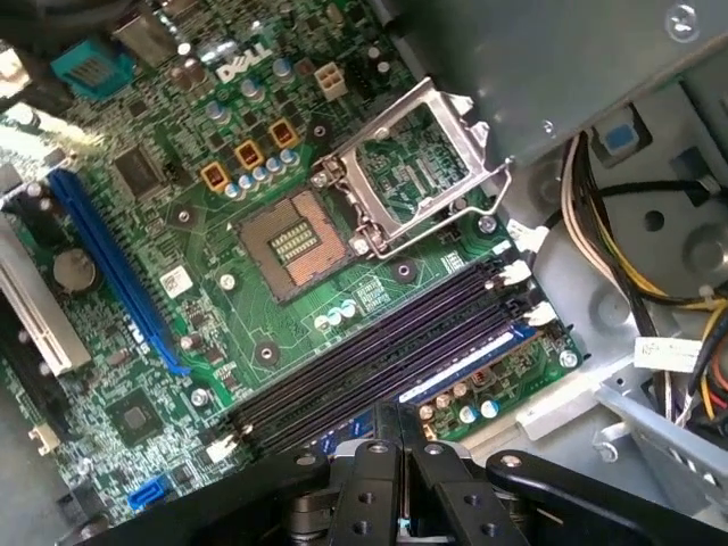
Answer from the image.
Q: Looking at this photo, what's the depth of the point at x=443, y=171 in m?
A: The estimated depth of the point at x=443, y=171 from the camera is 0.206 metres.
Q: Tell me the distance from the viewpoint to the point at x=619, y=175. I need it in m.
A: The range from the camera to the point at x=619, y=175 is 0.212 metres.
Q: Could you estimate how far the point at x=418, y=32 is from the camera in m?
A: From the viewpoint of this photo, the point at x=418, y=32 is 0.194 metres away.
